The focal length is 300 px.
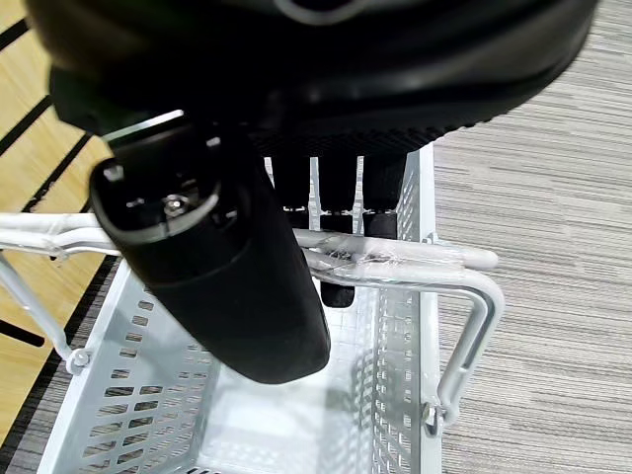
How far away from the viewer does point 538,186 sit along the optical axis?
0.86 metres

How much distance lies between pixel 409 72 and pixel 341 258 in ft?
0.18

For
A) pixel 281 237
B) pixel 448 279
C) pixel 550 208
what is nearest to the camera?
pixel 281 237

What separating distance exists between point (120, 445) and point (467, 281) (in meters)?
0.29

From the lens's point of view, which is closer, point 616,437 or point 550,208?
point 616,437

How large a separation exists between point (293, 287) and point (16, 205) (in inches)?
22.23

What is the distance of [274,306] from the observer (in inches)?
2.91

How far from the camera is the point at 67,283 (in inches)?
21.23

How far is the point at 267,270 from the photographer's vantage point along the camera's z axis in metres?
0.07

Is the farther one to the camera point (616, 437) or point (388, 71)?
point (616, 437)

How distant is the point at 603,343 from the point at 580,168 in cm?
55.7

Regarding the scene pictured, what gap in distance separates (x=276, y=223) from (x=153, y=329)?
26.6 centimetres

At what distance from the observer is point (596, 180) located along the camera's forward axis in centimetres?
86.9

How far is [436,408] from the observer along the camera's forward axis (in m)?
0.17

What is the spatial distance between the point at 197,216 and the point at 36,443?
29.13 inches

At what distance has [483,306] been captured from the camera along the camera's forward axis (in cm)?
10.4

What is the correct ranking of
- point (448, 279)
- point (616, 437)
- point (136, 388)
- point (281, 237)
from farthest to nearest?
point (616, 437) > point (136, 388) > point (448, 279) > point (281, 237)

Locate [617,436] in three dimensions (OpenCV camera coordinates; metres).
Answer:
(0.544, 0.344, 0.521)

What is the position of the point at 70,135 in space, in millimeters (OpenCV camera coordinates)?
(-423, -191, 514)

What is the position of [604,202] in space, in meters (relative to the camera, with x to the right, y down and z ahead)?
(0.801, -0.120, 0.821)

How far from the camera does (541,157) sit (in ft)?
3.03

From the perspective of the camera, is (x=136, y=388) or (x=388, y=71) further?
(x=136, y=388)

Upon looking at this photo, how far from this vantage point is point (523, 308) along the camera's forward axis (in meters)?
0.66
